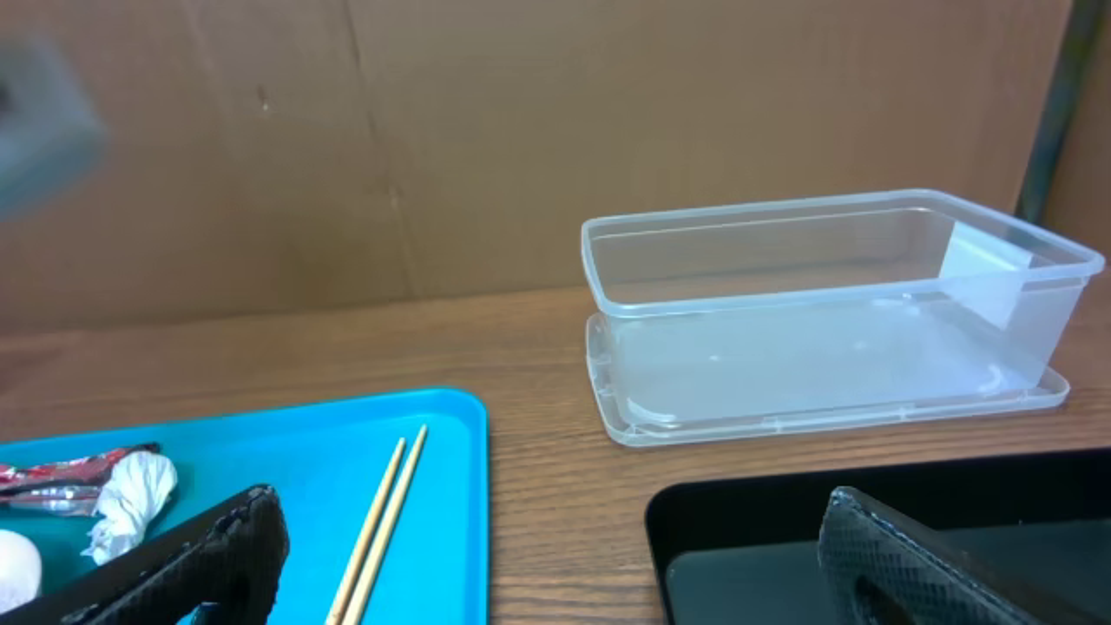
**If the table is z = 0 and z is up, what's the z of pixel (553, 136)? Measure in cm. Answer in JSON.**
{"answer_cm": 16.8}

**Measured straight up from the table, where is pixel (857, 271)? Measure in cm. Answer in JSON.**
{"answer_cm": 3.9}

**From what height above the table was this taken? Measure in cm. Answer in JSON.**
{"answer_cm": 25.8}

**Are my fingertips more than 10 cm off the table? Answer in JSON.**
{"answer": true}

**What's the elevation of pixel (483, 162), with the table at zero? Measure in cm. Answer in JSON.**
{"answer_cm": 14.9}

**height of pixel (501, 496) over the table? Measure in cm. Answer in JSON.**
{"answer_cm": 0.0}

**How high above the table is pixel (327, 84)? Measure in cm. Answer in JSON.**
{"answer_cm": 24.0}

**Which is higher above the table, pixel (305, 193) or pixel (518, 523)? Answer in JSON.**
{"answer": "pixel (305, 193)"}

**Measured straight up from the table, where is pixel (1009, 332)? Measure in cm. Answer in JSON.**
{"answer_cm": 5.1}

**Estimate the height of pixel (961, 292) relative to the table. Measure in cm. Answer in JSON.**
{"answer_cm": 8.9}

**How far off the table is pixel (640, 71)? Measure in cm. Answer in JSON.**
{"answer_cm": 22.2}

